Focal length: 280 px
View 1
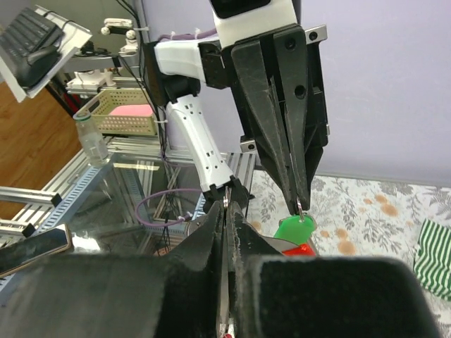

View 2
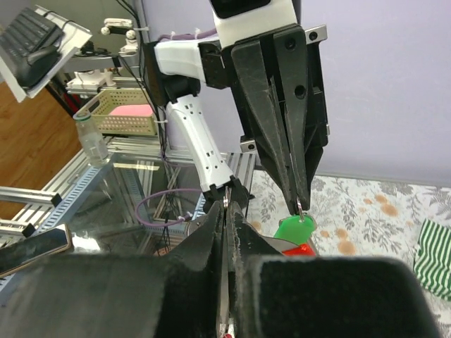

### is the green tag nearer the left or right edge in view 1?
right

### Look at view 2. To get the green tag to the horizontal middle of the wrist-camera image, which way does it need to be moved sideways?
left

